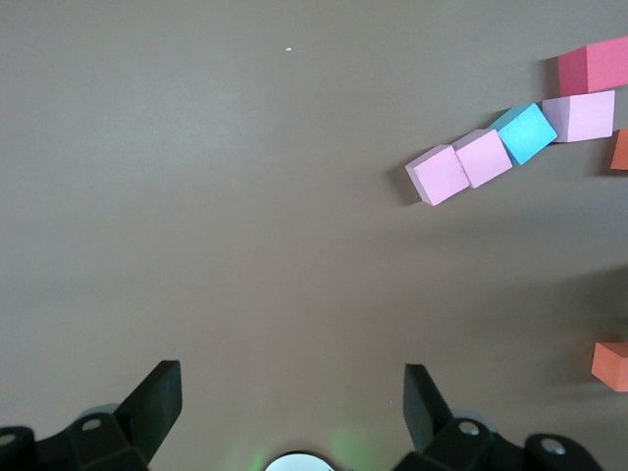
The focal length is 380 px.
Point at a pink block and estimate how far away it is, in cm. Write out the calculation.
Pixel: (579, 117)
Opposite edges: (578, 95), (584, 139)
Size in pixels = √((584 - 578)² + (139 - 95)²) = 44 px
True size ≈ 5.9 cm
Depth = focal length · true size / size in pixels = 380 · 5.9 / 44 = 51.0 cm
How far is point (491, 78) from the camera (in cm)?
55.6
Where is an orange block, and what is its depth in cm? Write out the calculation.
Pixel: (609, 368)
Opposite edges: (609, 342), (609, 386)
Size in pixels = 386 - 342 = 44 px
True size ≈ 7.1 cm
Depth = focal length · true size / size in pixels = 380 · 7.1 / 44 = 61.3 cm
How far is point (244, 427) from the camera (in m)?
0.704
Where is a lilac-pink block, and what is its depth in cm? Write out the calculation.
Pixel: (437, 174)
Opposite edges: (426, 153), (449, 196)
Size in pixels = √((449 - 426)² + (196 - 153)²) = 49 px
True size ≈ 7.0 cm
Depth = focal length · true size / size in pixels = 380 · 7.0 / 49 = 54.3 cm
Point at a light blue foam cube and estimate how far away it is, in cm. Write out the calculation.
Pixel: (524, 130)
Opposite edges: (509, 111), (537, 151)
Size in pixels = √((537 - 509)² + (151 - 111)²) = 49 px
True size ≈ 7.0 cm
Depth = focal length · true size / size in pixels = 380 · 7.0 / 49 = 54.3 cm
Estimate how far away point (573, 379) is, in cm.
67.7
